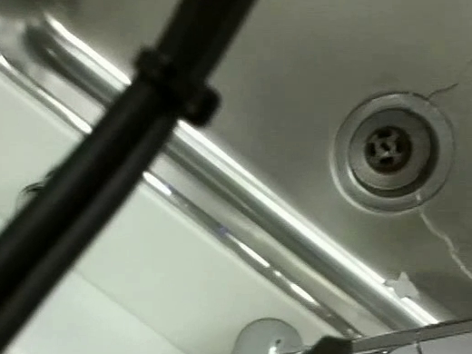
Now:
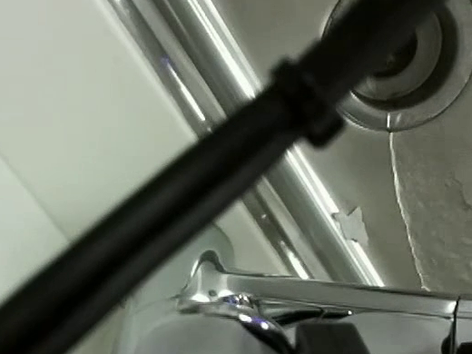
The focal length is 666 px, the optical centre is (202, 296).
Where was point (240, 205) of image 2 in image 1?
[293, 302]
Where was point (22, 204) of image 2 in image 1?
[156, 342]
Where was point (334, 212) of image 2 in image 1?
[383, 282]
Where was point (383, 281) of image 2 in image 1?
[443, 322]
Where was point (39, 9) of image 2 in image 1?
[138, 226]
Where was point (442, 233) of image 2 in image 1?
out of view
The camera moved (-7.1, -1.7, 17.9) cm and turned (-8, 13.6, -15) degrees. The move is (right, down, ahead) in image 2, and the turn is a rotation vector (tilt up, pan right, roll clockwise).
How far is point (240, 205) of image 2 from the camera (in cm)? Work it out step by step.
In image 1: (293, 302)
Lens distortion: small
With the camera's turn undone = (293, 302) rotated by (8, -13.6, 15) degrees = (143, 212)
Parallax in x = 143 - 240 = -97 px
Pixels from centre = 143 - 202 = -59 px
Depth = (focal length * move right - pixels from centre * move ahead) / parallax = (666 * (-7.1) - (-59) * 17.9) / (-97) = (-4728.6 - (-1056.1)) / (-97) = -3672.5 / (-97) = 37.9 cm
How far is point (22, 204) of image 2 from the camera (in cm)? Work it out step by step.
In image 1: (156, 342)
Lens distortion: small
With the camera's turn undone = (156, 342) rotated by (8, -13.6, 15) degrees = (-6, 214)
Parallax in x = -6 - 22 = -28 px
Pixels from centre = -6 - 202 = -208 px
Depth = (focal length * move right - pixels from centre * move ahead) / parallax = (666 * (-7.1) - (-208) * 17.9) / (-28) = (-4728.6 - (-3723.2)) / (-28) = -1005.4 / (-28) = 35.9 cm
